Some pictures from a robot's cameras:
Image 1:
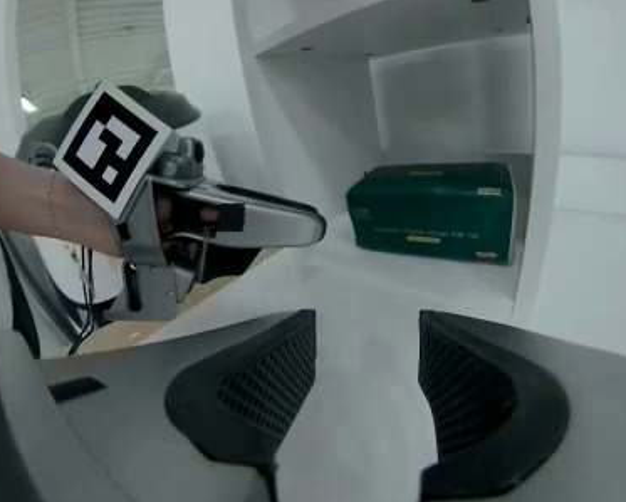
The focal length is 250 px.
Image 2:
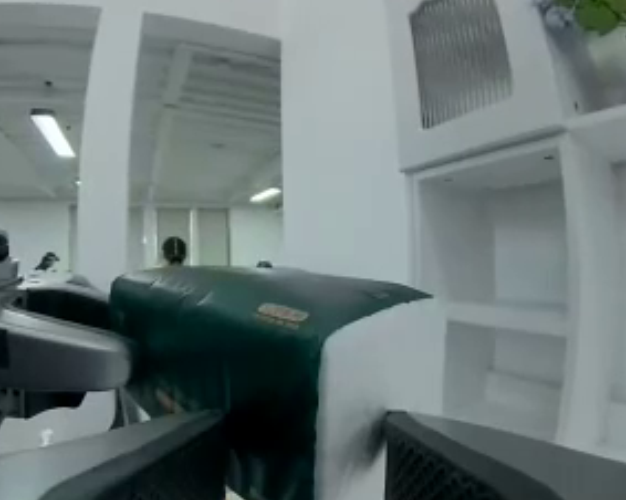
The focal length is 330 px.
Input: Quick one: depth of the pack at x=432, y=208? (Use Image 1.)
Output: 20.6 cm
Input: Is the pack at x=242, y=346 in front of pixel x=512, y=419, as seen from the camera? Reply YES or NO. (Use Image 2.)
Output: YES
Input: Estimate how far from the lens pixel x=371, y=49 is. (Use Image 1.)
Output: 25.3 cm
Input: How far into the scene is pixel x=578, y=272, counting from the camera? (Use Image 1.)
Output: 17.0 cm
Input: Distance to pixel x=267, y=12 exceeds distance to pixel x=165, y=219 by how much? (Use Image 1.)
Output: 3.6 cm
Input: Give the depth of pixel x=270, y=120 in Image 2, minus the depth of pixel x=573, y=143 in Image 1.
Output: 305.2 cm
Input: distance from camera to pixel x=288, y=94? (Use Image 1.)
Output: 26.8 cm
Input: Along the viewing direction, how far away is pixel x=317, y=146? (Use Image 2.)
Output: 142.1 cm
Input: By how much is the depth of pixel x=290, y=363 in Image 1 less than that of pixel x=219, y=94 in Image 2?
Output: 261.5 cm
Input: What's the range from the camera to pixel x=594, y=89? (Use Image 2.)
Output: 42.6 cm
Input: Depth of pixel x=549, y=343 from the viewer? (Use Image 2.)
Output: 58.2 cm
